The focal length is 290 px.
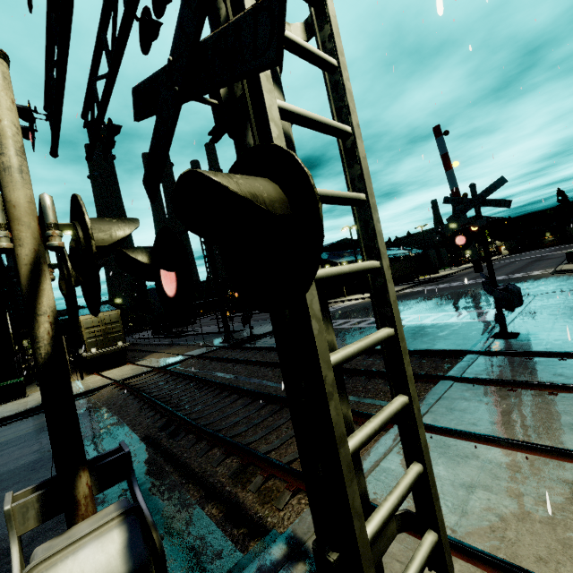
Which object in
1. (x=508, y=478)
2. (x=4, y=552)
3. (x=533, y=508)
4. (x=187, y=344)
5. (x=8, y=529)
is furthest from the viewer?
(x=187, y=344)

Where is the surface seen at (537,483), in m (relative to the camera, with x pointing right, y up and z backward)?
(3.11, -2.44, -3.54)

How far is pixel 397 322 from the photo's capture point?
1944 millimetres

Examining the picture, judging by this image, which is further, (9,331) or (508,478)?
(9,331)

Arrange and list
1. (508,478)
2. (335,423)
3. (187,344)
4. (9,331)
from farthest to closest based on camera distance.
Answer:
(9,331) > (187,344) > (508,478) > (335,423)

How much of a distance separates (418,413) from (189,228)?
1.87 metres

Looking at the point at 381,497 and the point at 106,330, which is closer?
the point at 381,497

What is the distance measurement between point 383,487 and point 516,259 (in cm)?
6713

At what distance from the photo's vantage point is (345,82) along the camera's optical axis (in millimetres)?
1958

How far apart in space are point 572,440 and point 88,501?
6001 mm

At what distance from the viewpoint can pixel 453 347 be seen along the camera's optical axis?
1025cm

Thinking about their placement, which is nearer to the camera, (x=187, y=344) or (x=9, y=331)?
(x=187, y=344)

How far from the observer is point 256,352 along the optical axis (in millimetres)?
16281

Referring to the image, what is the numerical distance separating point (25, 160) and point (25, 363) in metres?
62.4

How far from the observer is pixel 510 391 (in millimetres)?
5875

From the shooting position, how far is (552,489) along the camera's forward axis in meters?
3.43

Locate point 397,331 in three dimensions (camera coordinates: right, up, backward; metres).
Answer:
(0.75, -0.31, -1.94)

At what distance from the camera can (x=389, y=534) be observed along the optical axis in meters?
2.03

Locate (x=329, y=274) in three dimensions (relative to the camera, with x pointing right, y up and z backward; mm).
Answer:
(239, 68, -1610)

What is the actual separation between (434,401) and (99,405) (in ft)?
43.5

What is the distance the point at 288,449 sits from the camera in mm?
5734

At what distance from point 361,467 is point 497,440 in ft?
12.1

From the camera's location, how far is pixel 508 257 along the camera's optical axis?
68.0m
